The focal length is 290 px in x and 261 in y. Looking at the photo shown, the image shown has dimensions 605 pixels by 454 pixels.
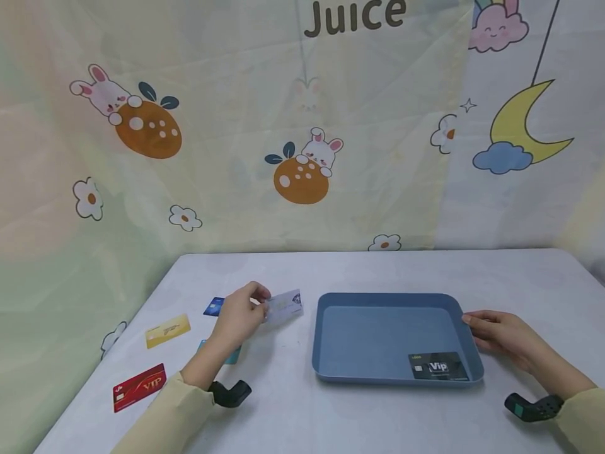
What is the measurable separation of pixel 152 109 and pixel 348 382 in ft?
2.21

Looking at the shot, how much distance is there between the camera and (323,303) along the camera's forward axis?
595 millimetres

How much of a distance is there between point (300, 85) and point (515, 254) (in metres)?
0.65

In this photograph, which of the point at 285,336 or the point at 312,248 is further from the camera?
the point at 312,248

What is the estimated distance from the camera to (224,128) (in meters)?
0.63

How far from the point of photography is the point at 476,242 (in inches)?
28.70

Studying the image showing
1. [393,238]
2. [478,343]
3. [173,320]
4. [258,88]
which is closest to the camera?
[478,343]

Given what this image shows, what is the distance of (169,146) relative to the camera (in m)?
0.65

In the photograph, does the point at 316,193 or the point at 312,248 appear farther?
the point at 312,248

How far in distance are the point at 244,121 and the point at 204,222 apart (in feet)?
1.02

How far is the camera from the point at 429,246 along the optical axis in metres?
0.78

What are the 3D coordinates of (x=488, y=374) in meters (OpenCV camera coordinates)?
(0.297, 0.263, 0.459)

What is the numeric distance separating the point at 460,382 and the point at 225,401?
365mm

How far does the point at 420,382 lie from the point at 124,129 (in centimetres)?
77.1

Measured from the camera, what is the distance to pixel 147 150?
657mm

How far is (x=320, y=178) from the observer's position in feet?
2.20

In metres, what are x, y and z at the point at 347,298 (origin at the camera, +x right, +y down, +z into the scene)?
(0.090, 0.156, 0.580)

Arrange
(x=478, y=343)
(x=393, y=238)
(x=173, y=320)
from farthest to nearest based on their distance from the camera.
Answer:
(x=393, y=238) → (x=173, y=320) → (x=478, y=343)

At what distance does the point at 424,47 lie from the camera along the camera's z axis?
493mm

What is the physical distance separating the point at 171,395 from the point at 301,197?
19.06 inches

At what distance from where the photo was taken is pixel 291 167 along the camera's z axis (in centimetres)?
67.6

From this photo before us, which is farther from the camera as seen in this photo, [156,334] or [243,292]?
[156,334]

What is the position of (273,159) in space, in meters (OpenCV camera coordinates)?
(-0.065, -0.170, 0.667)
